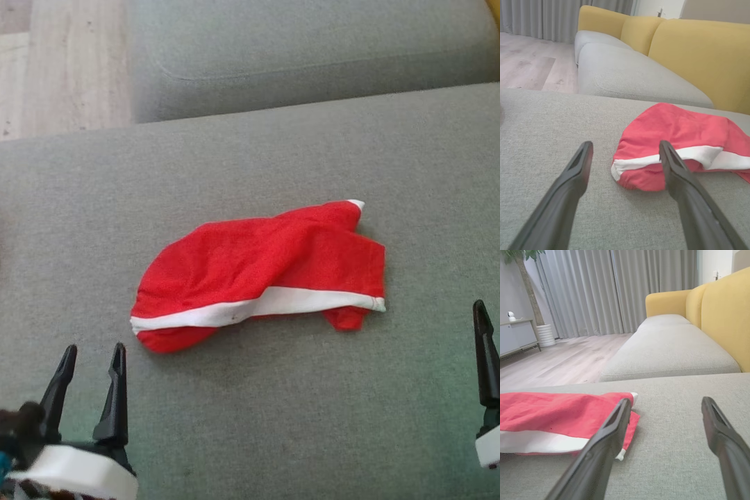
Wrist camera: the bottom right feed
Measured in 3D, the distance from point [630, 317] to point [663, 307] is 1.17 metres.
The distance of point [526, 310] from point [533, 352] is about 0.78 metres.
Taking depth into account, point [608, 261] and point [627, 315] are 0.99 metres apart.
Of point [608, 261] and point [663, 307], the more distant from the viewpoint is point [608, 261].
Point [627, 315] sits 3.76 metres from the camera.
